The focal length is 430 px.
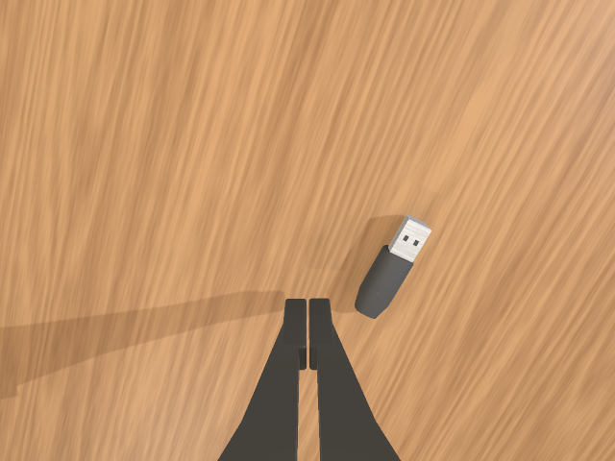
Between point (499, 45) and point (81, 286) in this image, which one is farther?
point (81, 286)

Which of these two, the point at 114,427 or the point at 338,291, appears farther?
the point at 114,427

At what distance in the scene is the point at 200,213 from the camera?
142 mm

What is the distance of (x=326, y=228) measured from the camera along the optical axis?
142 mm

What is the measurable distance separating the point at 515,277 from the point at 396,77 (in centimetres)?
7.6

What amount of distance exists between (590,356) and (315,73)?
13.5 cm

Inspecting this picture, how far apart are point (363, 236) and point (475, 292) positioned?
0.043 meters

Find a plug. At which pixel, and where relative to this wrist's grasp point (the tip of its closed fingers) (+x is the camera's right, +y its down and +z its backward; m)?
(391, 267), offset (0.026, -0.013, 0.004)

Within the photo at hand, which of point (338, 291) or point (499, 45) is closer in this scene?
point (499, 45)

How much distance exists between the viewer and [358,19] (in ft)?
0.401

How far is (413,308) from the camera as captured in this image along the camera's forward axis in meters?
0.149

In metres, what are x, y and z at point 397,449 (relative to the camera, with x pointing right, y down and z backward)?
(0.035, 0.085, -0.168)

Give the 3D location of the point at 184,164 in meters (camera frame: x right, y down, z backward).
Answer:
(-0.039, -0.021, -0.137)

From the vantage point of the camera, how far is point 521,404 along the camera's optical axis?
159 mm

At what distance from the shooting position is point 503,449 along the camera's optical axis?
0.542 ft

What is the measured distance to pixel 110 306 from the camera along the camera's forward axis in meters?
0.154

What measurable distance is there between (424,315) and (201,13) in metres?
0.118

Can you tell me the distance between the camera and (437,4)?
4.74 inches
